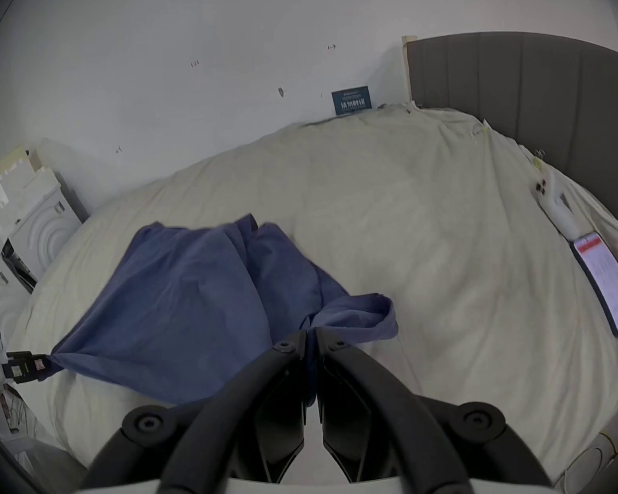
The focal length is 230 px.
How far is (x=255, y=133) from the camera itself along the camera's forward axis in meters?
0.975

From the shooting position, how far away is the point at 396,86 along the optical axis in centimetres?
84.7

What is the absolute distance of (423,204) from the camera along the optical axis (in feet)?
1.039

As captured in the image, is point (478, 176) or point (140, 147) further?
point (140, 147)

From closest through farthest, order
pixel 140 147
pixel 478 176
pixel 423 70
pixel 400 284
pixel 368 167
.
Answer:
1. pixel 400 284
2. pixel 478 176
3. pixel 368 167
4. pixel 423 70
5. pixel 140 147

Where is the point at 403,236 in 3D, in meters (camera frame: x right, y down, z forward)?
(0.129, -0.014, 0.290)

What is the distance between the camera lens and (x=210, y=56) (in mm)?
702

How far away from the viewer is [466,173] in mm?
332

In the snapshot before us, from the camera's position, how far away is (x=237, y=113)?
2.958ft

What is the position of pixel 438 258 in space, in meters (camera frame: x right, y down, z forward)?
(0.159, 0.016, 0.249)

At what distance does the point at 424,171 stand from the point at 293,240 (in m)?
0.275

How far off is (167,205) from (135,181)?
30.47 inches

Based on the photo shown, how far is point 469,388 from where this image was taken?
14.5cm

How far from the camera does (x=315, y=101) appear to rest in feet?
2.941

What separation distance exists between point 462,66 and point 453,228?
0.555 metres

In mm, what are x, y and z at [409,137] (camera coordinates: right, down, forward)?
(253, -272, 487)

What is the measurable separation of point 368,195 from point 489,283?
9.33 inches

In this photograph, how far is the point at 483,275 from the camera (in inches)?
8.36

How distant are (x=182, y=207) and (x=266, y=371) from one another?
0.604 metres

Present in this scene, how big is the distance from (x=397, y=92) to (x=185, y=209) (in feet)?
3.437

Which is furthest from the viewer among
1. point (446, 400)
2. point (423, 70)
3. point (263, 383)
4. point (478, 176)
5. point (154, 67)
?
point (154, 67)

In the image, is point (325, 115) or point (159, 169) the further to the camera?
point (159, 169)

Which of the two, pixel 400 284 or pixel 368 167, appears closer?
pixel 400 284
